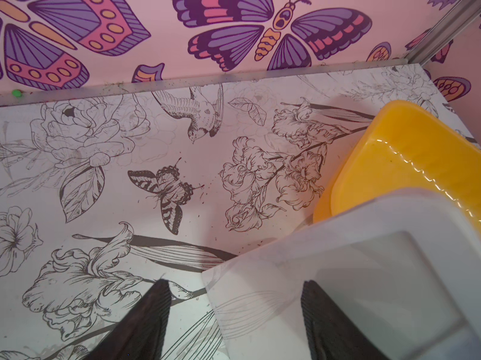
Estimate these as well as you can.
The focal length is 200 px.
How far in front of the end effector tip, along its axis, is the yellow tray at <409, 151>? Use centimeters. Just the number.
24.9
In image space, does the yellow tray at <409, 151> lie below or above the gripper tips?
Above
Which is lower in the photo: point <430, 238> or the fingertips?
The fingertips
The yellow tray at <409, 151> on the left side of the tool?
No
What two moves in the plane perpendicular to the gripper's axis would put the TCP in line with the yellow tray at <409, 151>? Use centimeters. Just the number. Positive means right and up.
27.9, -2.6
